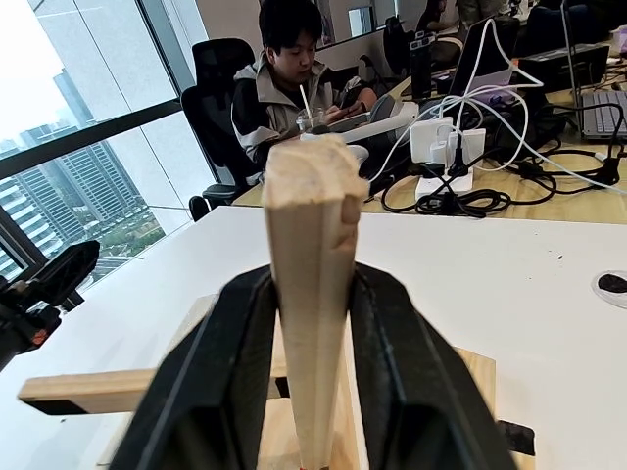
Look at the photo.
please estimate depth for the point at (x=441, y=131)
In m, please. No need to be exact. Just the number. 0.56
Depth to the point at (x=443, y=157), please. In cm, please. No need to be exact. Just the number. 56
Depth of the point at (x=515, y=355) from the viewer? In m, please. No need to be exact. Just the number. 0.27
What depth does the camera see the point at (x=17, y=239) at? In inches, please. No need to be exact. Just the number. 45
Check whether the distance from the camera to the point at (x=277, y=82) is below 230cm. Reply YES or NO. YES
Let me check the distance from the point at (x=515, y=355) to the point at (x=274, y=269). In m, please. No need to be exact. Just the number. 0.28
